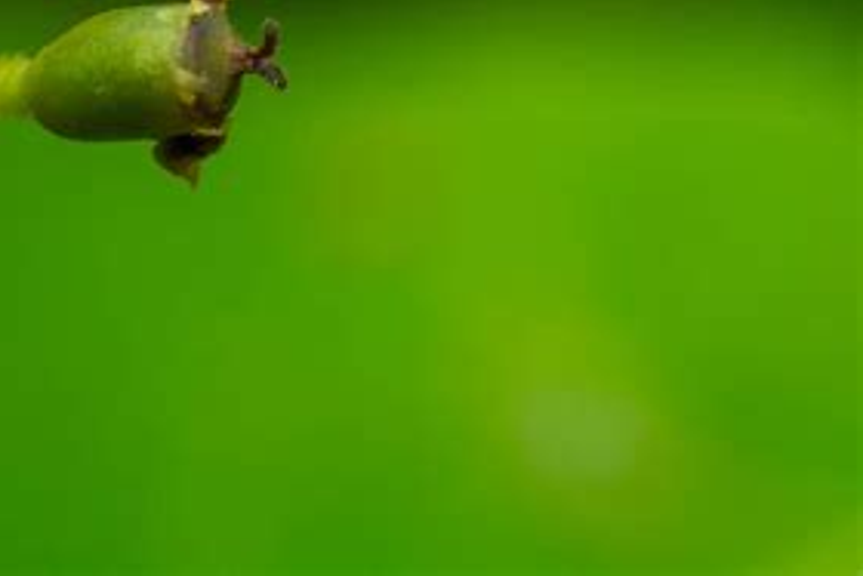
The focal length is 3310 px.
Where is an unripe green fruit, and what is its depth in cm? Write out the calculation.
Position in the image: (149, 78)
Edge pixels: (26, 87), (278, 72)
Size in the image = √((278 − 26)² + (87 − 72)²) = 252 px
True size ≈ 1.2 cm
Depth = focal length × true size ÷ size in the image = 3310 × 1.2 ÷ 252 = 15.8 cm
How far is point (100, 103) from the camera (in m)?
0.154
